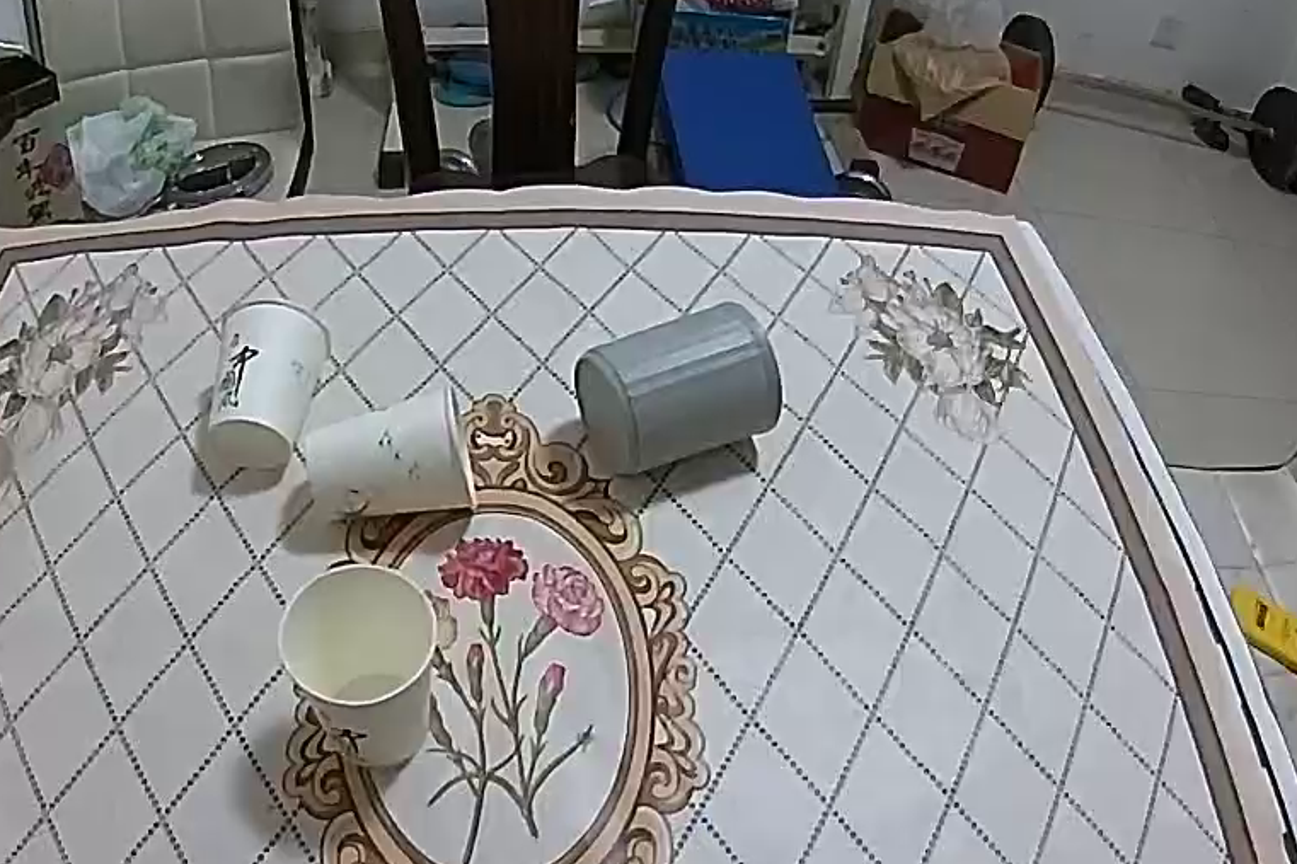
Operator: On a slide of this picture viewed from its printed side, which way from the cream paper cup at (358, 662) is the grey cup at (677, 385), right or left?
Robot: right
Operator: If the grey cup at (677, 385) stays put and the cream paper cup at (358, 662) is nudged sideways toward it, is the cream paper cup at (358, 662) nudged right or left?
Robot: right
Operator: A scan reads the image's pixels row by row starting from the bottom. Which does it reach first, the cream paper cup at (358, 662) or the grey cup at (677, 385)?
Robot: the cream paper cup
